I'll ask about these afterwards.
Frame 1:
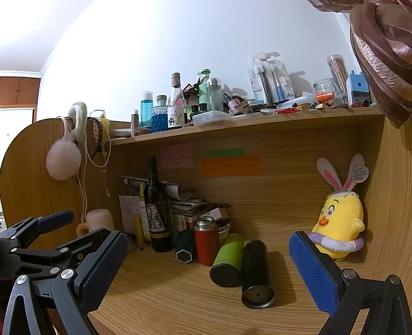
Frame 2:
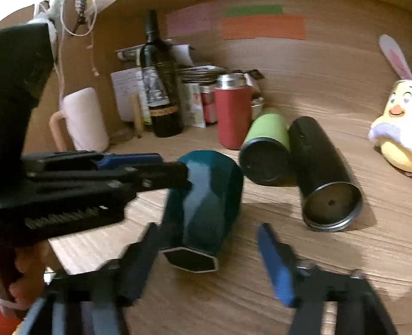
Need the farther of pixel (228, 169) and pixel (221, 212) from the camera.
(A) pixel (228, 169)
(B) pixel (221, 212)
A
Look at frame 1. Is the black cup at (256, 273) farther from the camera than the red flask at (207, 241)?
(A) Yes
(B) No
B
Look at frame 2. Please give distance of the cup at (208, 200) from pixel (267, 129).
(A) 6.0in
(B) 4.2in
A
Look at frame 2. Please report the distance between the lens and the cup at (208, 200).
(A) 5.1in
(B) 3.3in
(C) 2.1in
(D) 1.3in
A
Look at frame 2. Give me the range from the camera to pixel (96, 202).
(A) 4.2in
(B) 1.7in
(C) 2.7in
C
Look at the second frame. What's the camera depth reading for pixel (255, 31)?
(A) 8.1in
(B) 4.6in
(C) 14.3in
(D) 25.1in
C
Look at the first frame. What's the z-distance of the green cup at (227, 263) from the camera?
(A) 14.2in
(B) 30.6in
A
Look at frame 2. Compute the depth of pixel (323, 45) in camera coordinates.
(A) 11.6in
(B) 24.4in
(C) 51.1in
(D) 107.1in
A
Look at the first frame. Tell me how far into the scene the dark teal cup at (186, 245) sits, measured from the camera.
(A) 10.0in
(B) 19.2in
B
